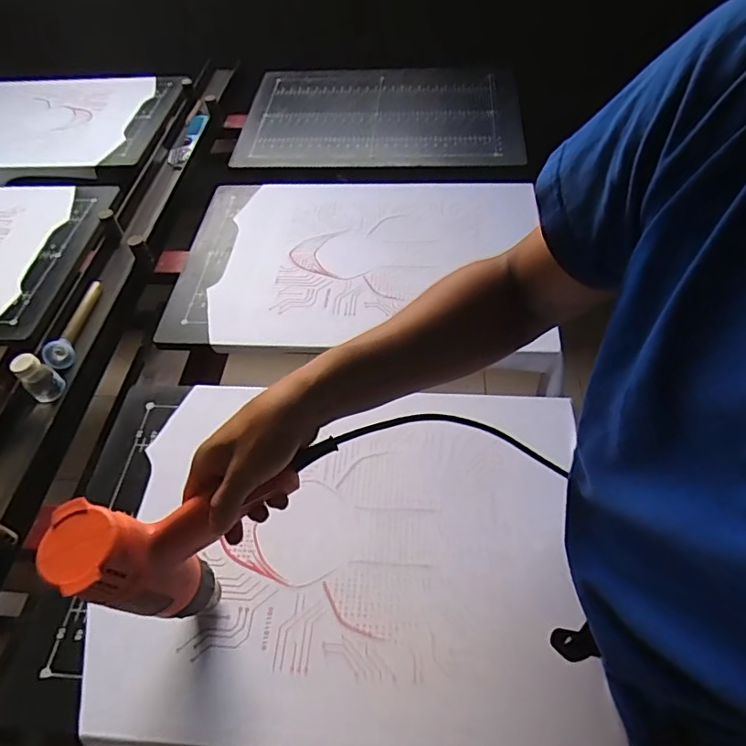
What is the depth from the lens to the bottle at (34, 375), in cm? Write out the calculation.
Edge pixels: (15, 356), (58, 399)
True size parallel to the image plane ≈ 8.2 cm
Size in the image = √((58 - 15)² + (399 - 356)²) = 61 px
Focal length ≈ 520 px
Distance = focal length · true size / size in the image = 520 · 8.2 / 61 = 69.9 cm
